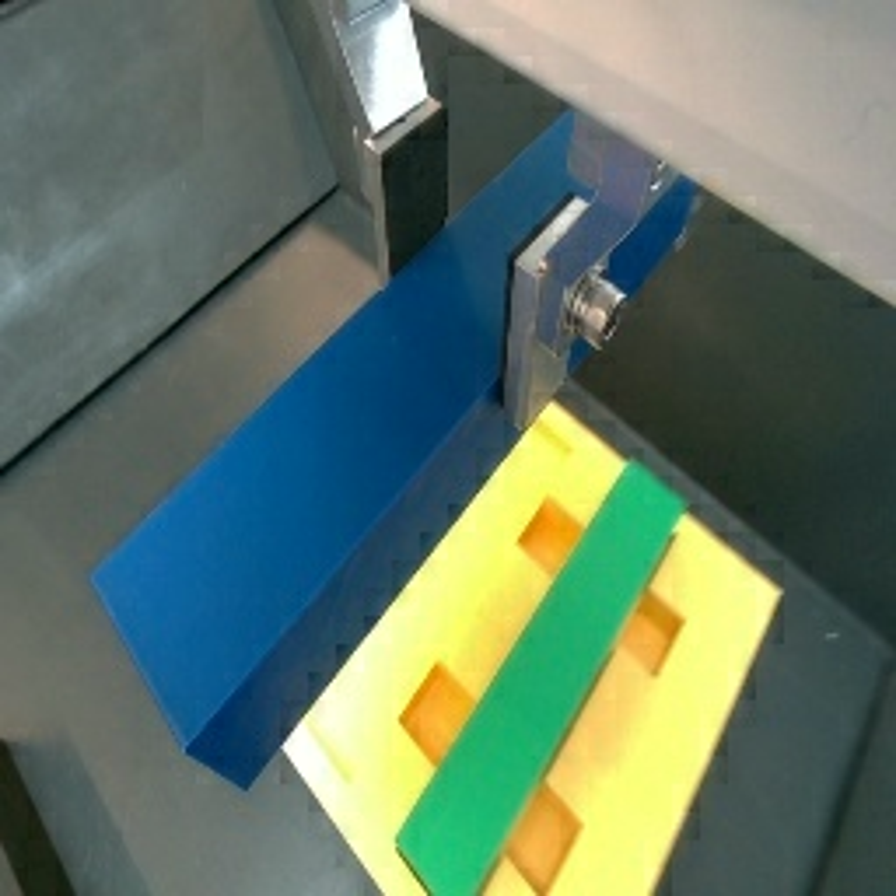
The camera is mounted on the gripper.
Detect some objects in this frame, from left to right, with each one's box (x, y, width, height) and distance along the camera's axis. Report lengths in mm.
- yellow rectangular board: [284, 406, 493, 490]; 263 mm
- green rectangular block: [399, 462, 283, 434]; 238 mm

